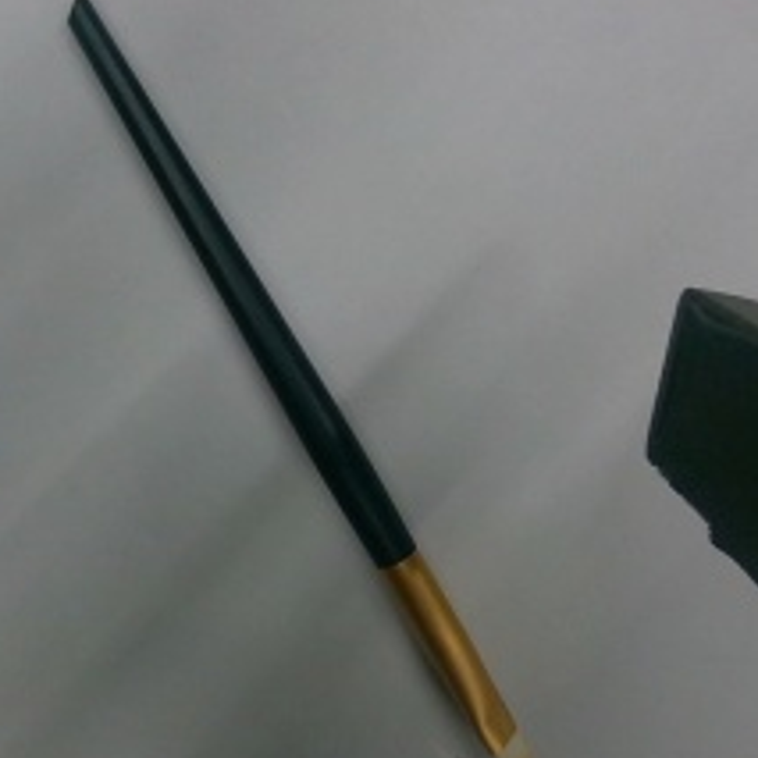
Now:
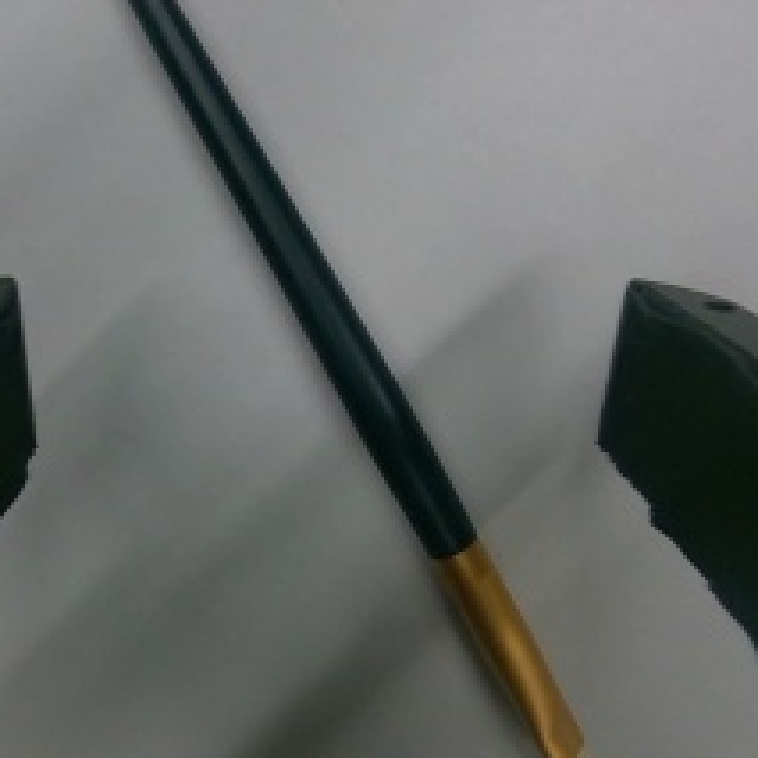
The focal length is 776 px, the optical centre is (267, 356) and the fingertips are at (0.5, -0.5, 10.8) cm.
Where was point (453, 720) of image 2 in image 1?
[404, 714]
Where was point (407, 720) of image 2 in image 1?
[363, 715]
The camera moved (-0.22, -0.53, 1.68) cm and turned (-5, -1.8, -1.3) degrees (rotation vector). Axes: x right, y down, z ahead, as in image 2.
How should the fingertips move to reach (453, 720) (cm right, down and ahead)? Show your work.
In image 1: (404, 714)
Lens distortion: small
Without the rotation = (404, 714) rotated by (5, 1.8, 1.3) degrees = (417, 640)
Parallax in y = 640 - 720 = -80 px
Pixels from centre = 640 - 356 = 284 px
Depth = (focal length * move down - pixels from centre * move ahead) / parallax = (776 * (-0.53) - 284 * 1.68) / (-80) = (-411.28 - 477.12) / (-80) = -888.4 / (-80) = 11.1 cm
Right of the camera = (x - centre x) * depth / focal length = (453 - 267) * 11.1 / 776 = 2.7 cm
Down from the camera = (y - centre y) * depth / focal length = (720 - 356) * 11.1 / 776 = 5.2 cm
Offset = (right, down, depth) - fingertips = (2.7, 5.2, 11.1) - (0.5, -0.5, 10.8) = (2.2, 5.7, 0.3) cm
Is that point where the fingertips would close? no
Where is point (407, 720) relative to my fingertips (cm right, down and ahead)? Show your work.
In image 1: (363, 715)
Lens distortion: small
Without the rotation = (363, 715) rotated by (5, 1.8, 1.3) degrees = (377, 639)
Parallax in y = 639 - 720 = -81 px
Pixels from centre = 639 - 356 = 283 px
Depth = (focal length * move down - pixels from centre * move ahead) / parallax = (776 * (-0.53) - 283 * 1.68) / (-81) = (-411.28 - 475.44) / (-81) = -886.72 / (-81) = 10.9 cm
Right of the camera = (x - centre x) * depth / focal length = (407 - 267) * 10.9 / 776 = 2.0 cm
Down from the camera = (y - centre y) * depth / focal length = (720 - 356) * 10.9 / 776 = 5.1 cm
Offset = (right, down, depth) - fingertips = (2.0, 5.1, 10.9) - (0.5, -0.5, 10.8) = (1.5, 5.6, 0.1) cm
Is that point where the fingertips would close? no
